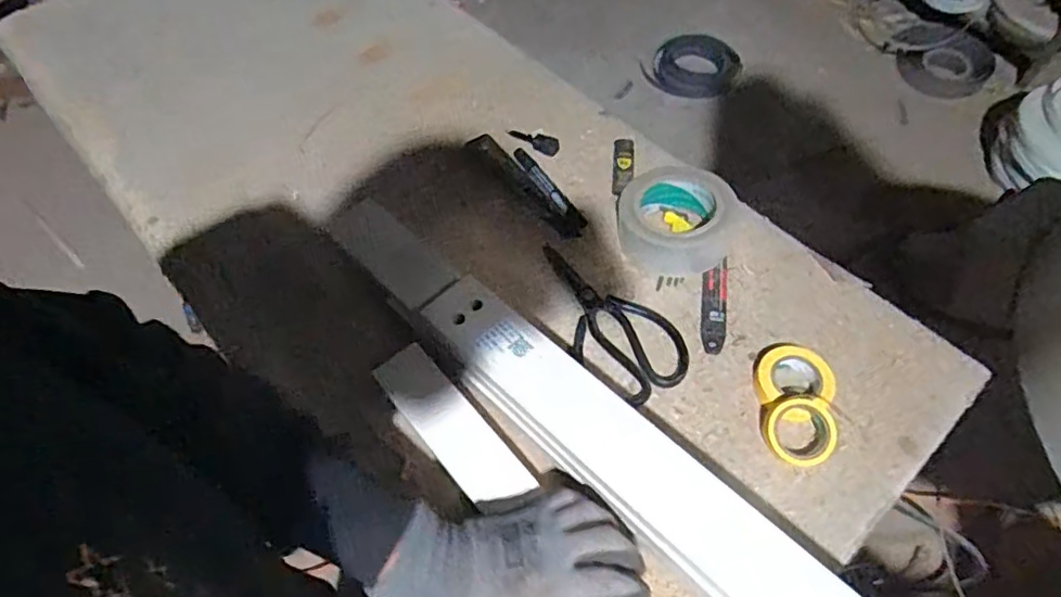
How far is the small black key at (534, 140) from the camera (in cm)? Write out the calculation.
Edge pixels: (508, 130), (556, 155)
Real span ≈ 6.3 cm
Apparent span = √((556 - 508)² + (155 - 130)²) = 54 px
Focal length ≈ 640 px
Depth = focal length · real span / apparent span = 640 · 6.3 / 54 = 74.7 cm
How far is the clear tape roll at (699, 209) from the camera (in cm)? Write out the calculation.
Edge pixels: (616, 213), (739, 213)
Real span ≈ 12.6 cm
Apparent span = 739 - 616 = 123 px
Depth = focal length · real span / apparent span = 640 · 12.6 / 123 = 65.6 cm
